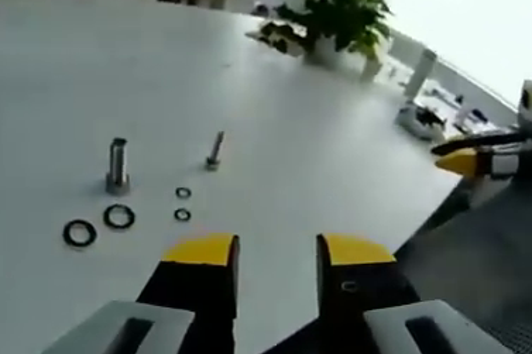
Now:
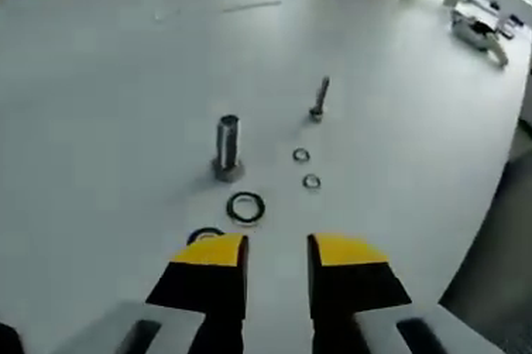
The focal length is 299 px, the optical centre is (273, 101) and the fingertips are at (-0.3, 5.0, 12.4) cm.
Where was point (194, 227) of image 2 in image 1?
[73, 218]
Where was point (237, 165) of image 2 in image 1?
[124, 183]
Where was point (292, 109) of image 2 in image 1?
[192, 154]
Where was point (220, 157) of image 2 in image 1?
[112, 172]
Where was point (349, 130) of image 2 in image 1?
[240, 183]
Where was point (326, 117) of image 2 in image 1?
[220, 168]
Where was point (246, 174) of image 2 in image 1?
[131, 193]
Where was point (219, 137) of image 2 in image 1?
[111, 155]
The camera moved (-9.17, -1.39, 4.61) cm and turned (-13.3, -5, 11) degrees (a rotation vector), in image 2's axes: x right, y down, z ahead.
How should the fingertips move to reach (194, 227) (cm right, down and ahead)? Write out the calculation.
Same point in image 1: (73, 218)
Lens distortion: too large to triangulate
Depth ≈ 23.3 cm
Right of the camera ≈ -6.7 cm
Down from the camera ≈ 10.7 cm
From the fingertips = (right, down, depth) - fingertips = (-6.7, 10.7, 23.3) - (-0.3, 5.0, 12.4) = (-6.4, 5.7, 10.9) cm
Between the fingers? no
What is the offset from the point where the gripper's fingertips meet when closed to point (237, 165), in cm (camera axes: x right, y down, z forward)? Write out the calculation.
Same point in image 1: (124, 183)
Lens distortion: too large to triangulate
Depth ≈ 27.9 cm
Right of the camera = (x - centre x) · depth / focal length = (237 - 273) · 27.9 / 299 = -3.4 cm
Down from the camera = (y - centre y) · depth / focal length = (165 - 101) · 27.9 / 299 = 6.0 cm
From the fingertips = (right, down, depth) - fingertips = (-3.4, 6.0, 27.9) - (-0.3, 5.0, 12.4) = (-3.1, 1.0, 15.5) cm
Between the fingers? no
